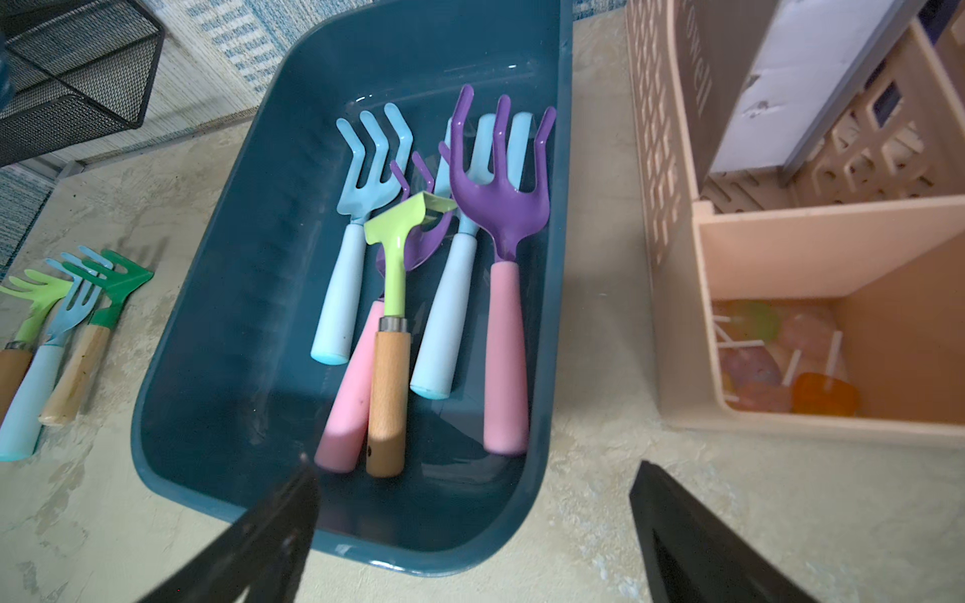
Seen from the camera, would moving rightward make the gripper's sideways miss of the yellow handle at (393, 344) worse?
yes
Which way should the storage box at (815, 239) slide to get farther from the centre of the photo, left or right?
right
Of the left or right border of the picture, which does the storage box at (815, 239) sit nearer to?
right
